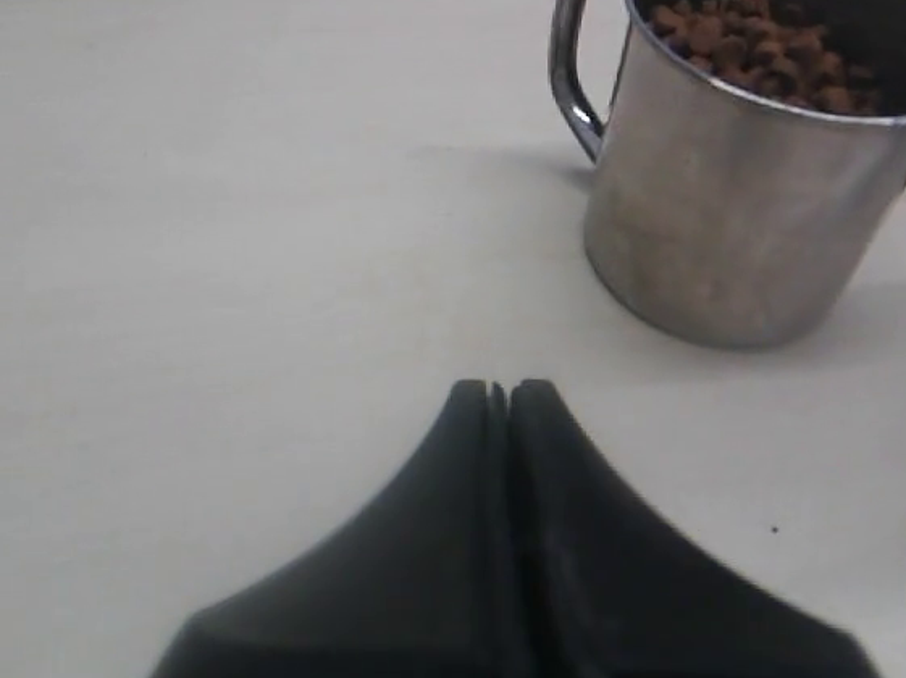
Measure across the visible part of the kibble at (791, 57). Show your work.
Real size ≈ 6.0 cm
Edge pixels: (674, 3), (887, 101)
Size in the image = sqrt((887 - 674)^2 + (101 - 3)^2) = 234 px
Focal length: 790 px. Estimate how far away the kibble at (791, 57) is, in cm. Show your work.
Depth = focal length * real size / size in the image = 790 * 6.0 / 234 = 20.3 cm
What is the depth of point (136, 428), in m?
0.186
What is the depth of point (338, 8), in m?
0.318
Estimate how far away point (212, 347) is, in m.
0.203
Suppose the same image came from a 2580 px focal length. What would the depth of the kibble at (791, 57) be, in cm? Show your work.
Depth = focal length * real size / size in the image = 2580 * 6.0 / 234 = 66.2 cm
